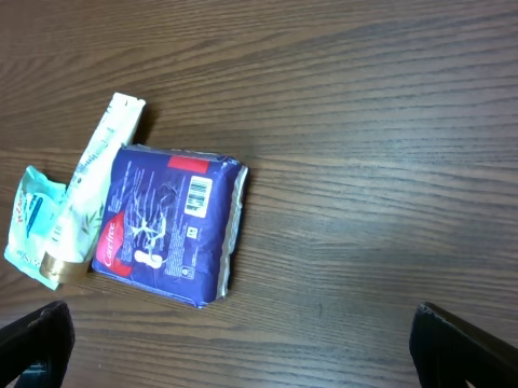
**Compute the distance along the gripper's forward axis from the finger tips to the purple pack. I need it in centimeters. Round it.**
~20 cm.

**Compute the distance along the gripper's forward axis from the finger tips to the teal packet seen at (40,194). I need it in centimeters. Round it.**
~29 cm.

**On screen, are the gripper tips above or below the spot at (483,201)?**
Below.

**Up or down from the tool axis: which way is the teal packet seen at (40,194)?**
Down.

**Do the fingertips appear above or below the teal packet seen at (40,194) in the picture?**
Below.

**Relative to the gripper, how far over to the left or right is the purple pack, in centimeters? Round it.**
Left: 6 cm.

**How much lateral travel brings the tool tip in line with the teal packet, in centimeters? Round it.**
Left: 23 cm.

